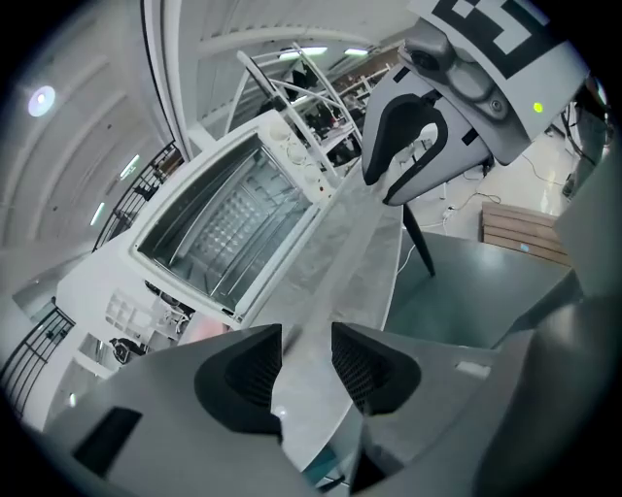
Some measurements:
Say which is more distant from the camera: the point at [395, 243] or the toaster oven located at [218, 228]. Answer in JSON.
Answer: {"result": "toaster oven located at [218, 228]"}
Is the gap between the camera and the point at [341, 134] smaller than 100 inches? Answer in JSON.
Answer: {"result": true}
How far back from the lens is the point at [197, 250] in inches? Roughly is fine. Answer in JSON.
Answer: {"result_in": 16}
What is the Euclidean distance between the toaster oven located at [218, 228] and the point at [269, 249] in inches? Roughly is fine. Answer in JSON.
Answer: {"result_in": 8}
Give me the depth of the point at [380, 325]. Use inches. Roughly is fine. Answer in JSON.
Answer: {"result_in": 6}
